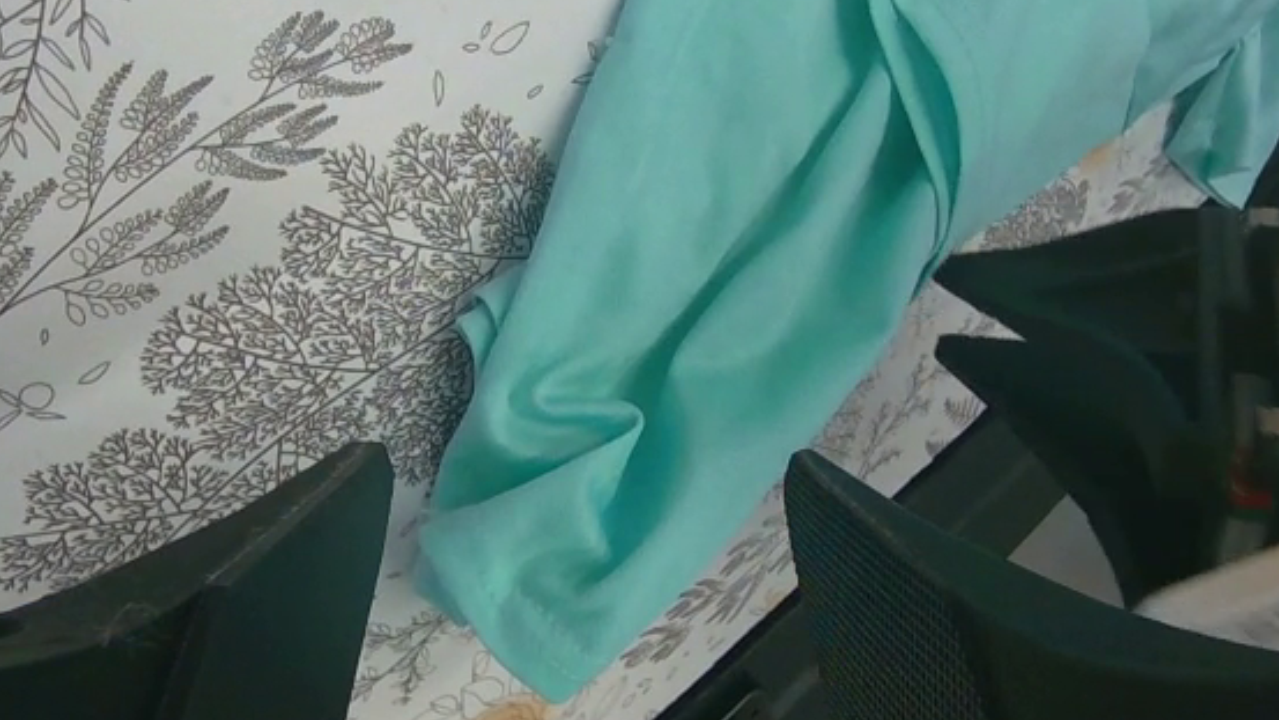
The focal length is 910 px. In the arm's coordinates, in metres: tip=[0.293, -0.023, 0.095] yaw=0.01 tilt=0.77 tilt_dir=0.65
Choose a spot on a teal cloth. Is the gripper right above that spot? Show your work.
Teal cloth: at (900, 3)
Where the gripper would land: (361, 312)
Gap right in the image ≈ 0.157 m
Gap up in the image ≈ 0.062 m
Image right, in the arm's axes = (cos(yaw), sin(yaw)) = (cos(0.01), sin(0.01)) = (1.000, 0.010)
Image up, in the arm's axes = (-sin(yaw), cos(yaw)) = (-0.010, 1.000)
Move = gap right · image right + gap up · image up = 0.157 · (1.000, 0.010) + 0.062 · (-0.010, 1.000) = (0.156, 0.064) m
New position = tip + move = (0.293, -0.023) + (0.156, 0.064) = (0.449, 0.041) m
Length of the move = √(0.156² + 0.064²) = 0.169 m
Lined up (within 0.02 m)? 0.169 ≥ 0.02, so no
